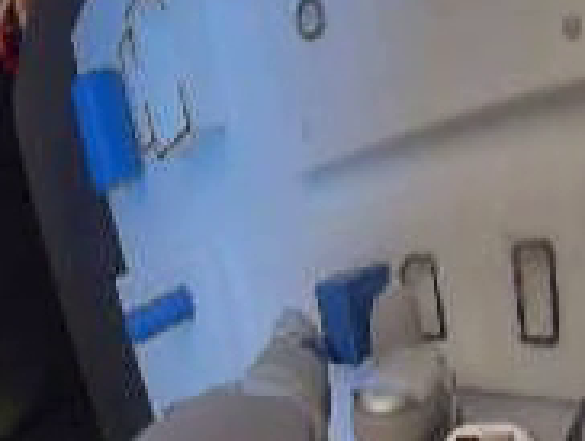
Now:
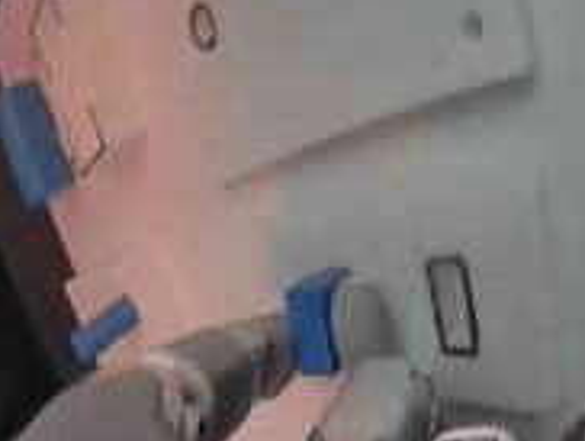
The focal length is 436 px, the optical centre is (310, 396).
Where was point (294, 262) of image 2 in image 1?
[371, 249]
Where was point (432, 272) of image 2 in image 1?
[518, 257]
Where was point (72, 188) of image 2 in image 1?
[140, 178]
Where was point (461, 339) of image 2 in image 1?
[541, 327]
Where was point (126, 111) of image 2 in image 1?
[215, 96]
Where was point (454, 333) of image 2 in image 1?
[535, 320]
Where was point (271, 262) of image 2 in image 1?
[347, 250]
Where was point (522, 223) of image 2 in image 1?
out of view
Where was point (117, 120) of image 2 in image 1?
[202, 106]
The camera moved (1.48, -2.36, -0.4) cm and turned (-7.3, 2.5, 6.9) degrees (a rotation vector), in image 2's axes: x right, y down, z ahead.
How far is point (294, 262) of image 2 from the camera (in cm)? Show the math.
Match in image 1: (371, 249)
Lens distortion: too large to triangulate
Depth ≈ 14.0 cm
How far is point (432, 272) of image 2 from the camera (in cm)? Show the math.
Match in image 1: (518, 257)
Lens distortion: too large to triangulate
Depth ≈ 10.8 cm
